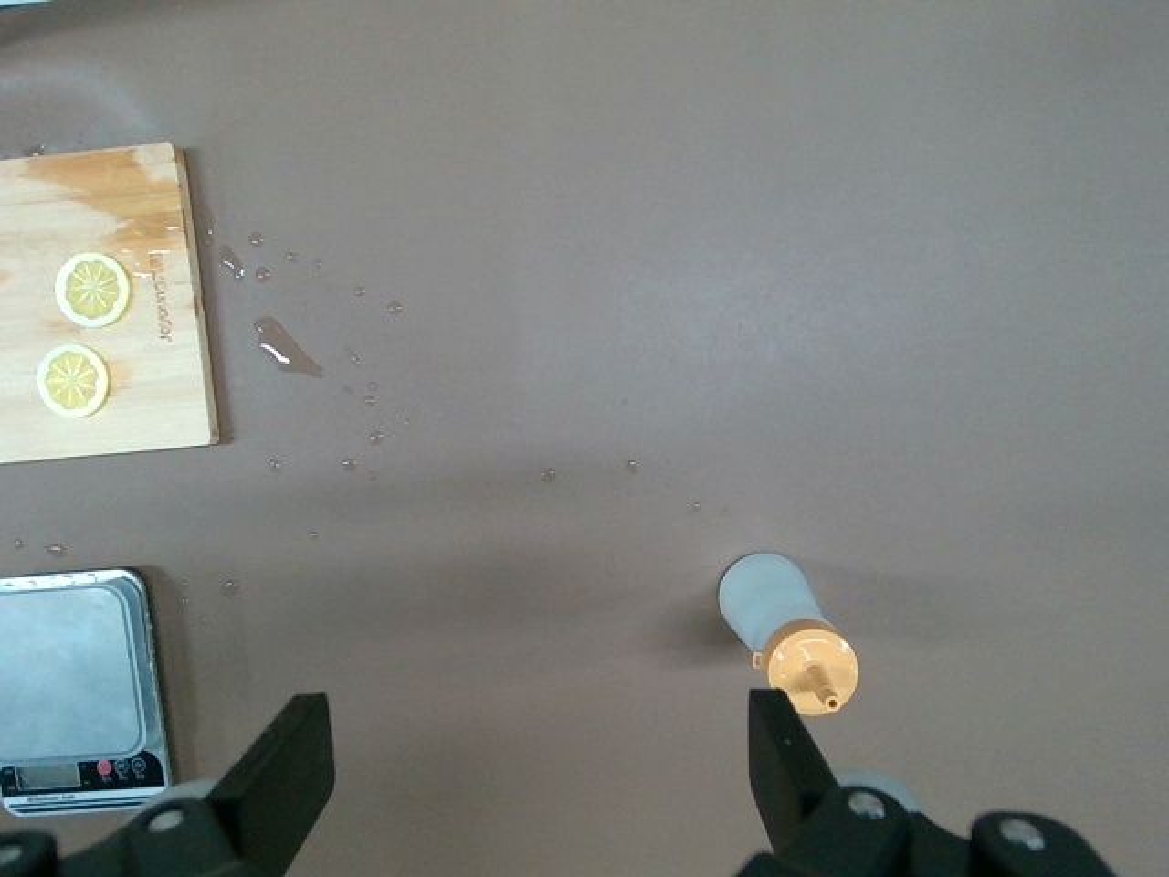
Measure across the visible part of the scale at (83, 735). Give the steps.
Physical size ≈ 20.3 cm
Edges: (68, 574), (87, 809)
Size in the image = √((87 - 68)² + (809 - 574)²) = 236 px
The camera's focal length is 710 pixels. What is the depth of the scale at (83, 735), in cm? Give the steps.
Depth = focal length × physical size / size in the image = 710 × 20.3 / 236 = 61.1 cm
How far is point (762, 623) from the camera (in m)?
0.453
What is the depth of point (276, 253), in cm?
56.7
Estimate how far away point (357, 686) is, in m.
0.593
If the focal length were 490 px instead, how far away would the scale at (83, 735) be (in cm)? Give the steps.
Depth = focal length × physical size / size in the image = 490 × 20.3 / 236 = 42.1 cm
